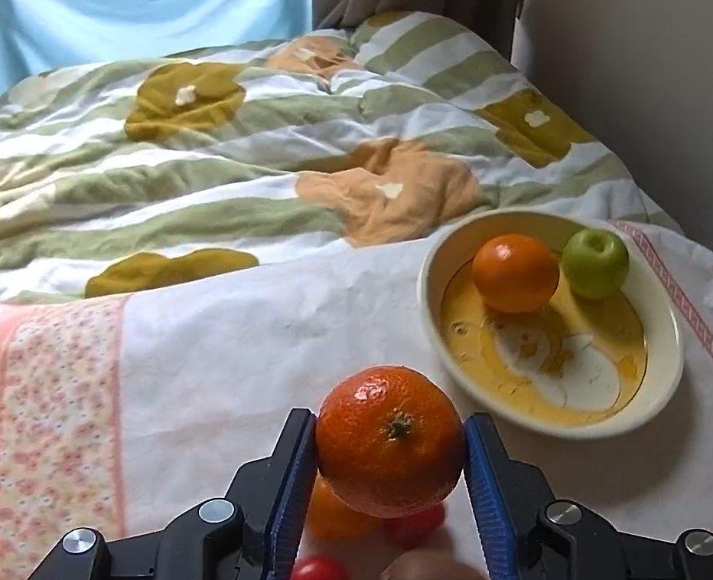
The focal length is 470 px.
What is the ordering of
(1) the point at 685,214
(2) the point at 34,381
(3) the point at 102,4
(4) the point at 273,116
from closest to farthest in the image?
1. (2) the point at 34,381
2. (4) the point at 273,116
3. (1) the point at 685,214
4. (3) the point at 102,4

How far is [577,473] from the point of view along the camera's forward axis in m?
0.25

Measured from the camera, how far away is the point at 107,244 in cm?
64.4

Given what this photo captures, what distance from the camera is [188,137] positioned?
0.78 m

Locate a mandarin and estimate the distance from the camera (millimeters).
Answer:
[390, 440], 101 millimeters

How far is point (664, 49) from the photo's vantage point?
29.70 inches

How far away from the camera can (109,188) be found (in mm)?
691

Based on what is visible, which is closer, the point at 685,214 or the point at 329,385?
the point at 329,385

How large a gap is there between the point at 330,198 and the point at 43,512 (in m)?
0.56

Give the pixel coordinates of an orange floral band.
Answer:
(40, 387)

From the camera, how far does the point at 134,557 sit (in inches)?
2.63

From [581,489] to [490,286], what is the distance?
0.14 m

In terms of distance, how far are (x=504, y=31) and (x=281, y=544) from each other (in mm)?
1501

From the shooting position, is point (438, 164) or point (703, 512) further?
point (438, 164)

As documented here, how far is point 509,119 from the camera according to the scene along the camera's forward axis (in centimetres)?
86.2

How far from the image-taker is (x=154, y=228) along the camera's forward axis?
0.65m

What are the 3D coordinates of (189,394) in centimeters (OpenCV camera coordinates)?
(-11.0, 6.7, 28.8)

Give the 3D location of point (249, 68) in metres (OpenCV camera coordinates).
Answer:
(-0.216, -0.432, 0.837)

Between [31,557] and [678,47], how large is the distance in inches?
47.69

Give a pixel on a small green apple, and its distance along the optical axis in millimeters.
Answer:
(595,263), 307 millimeters

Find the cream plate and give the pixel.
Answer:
[662, 327]
